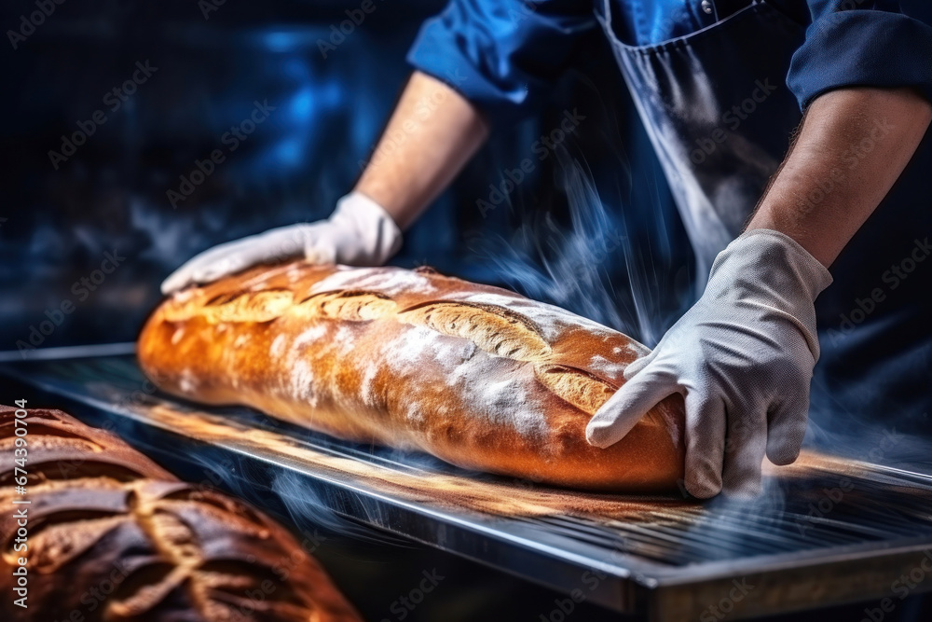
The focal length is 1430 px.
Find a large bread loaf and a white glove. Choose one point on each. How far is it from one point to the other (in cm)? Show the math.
Large bread loaf: pixel (414, 370), depth ≈ 116.3 cm
White glove: pixel (733, 366), depth ≈ 105.9 cm
Offset in the image plane ≈ 24.0 cm
Depth offset = 116.3 - 105.9 = 10.4 cm
Distance = sqrt(offset in the image plane^2 + depth offset^2) = sqrt(24.0^2 + 10.4^2) = 26.2 cm
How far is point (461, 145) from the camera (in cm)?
156.5
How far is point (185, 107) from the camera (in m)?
1.63
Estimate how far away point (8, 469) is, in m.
1.03
